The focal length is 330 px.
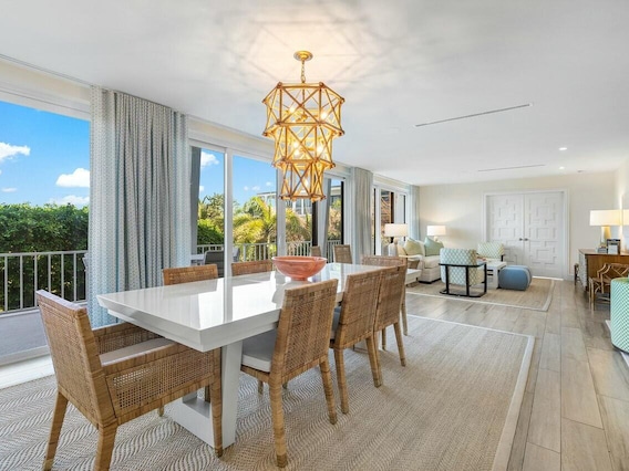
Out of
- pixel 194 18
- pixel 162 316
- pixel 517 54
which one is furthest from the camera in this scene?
pixel 517 54

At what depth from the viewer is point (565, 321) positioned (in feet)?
13.8

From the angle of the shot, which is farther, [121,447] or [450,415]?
[450,415]

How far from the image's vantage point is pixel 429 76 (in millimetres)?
2749

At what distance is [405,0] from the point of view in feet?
5.97

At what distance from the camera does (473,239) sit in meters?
8.85

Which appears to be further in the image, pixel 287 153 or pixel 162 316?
pixel 287 153

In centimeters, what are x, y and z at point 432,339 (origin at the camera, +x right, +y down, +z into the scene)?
(123, 109, 349)

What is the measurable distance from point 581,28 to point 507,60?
0.46m

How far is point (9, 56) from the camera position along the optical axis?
2.47 m

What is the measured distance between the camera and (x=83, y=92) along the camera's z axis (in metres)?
3.00

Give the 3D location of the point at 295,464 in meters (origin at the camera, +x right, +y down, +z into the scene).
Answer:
(-0.10, 1.13, 1.63)

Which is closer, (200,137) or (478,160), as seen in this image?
(200,137)

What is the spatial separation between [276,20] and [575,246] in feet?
27.7

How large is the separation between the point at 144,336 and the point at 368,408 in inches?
57.0

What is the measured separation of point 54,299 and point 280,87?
1.69 m

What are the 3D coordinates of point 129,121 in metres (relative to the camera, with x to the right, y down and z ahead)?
(-1.75, -1.08, 3.11)

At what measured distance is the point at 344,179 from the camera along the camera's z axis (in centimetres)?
664

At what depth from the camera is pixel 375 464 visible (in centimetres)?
165

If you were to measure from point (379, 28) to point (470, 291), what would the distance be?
5225 millimetres

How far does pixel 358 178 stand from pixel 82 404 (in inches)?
231

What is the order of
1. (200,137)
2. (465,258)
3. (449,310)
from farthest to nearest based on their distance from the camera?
(465,258)
(449,310)
(200,137)

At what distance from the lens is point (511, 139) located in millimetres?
4667
